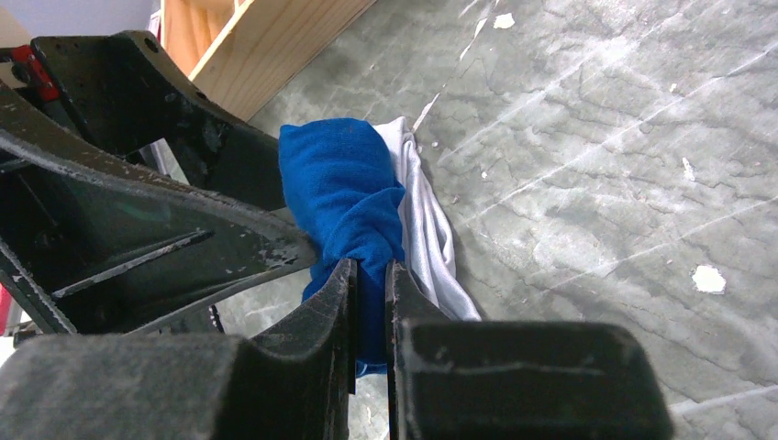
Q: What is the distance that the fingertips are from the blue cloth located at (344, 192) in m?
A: It's 0.031 meters.
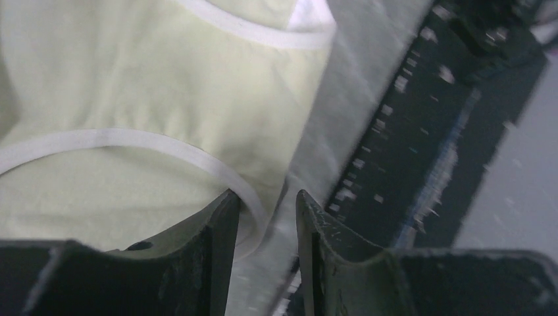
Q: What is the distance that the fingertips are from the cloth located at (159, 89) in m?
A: It's 0.072 meters.
